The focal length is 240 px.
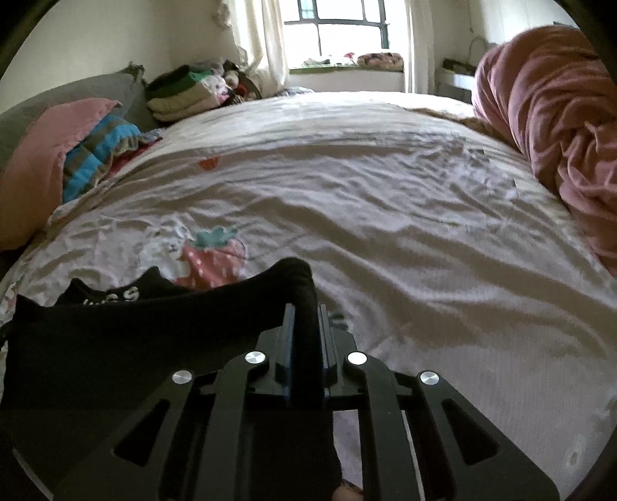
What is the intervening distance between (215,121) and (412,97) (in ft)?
3.340

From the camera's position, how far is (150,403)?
0.046 meters

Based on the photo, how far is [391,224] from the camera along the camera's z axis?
21.0 cm

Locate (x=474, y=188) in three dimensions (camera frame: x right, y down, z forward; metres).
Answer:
(0.224, -0.086, 0.249)

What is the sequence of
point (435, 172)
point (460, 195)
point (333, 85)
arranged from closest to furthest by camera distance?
point (460, 195) < point (435, 172) < point (333, 85)

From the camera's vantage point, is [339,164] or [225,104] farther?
[225,104]

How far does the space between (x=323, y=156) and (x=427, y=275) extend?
25.4 cm

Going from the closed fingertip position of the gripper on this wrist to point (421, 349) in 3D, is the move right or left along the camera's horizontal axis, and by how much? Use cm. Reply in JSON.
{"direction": "right", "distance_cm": 7.3}

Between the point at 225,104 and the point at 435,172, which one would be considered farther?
the point at 225,104

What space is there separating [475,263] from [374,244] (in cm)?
9.3

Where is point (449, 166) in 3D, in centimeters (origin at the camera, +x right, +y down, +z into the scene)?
(22.0, -13.4, 29.9)

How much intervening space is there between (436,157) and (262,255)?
31.9 centimetres

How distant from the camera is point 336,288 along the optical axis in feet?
0.569

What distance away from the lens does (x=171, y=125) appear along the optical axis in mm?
1094

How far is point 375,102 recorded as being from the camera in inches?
33.58

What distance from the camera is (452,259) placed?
0.559 feet

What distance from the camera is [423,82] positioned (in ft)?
5.967

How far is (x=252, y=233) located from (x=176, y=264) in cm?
8.7

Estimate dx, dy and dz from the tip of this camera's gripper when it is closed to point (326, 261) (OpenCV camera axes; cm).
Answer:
(1.5, -3.0, 6.3)

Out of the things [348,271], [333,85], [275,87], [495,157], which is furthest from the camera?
[333,85]

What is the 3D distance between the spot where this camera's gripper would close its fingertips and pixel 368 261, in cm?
7.9

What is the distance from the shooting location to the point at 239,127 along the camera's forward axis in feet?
2.223

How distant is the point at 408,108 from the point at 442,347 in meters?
0.903

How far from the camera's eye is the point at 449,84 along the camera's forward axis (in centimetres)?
172.2

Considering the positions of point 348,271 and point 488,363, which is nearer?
point 488,363

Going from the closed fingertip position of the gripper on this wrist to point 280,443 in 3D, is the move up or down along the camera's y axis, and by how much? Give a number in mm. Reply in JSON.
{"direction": "down", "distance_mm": 47}

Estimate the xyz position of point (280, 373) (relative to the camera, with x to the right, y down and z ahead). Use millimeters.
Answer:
(-8, 38, 68)
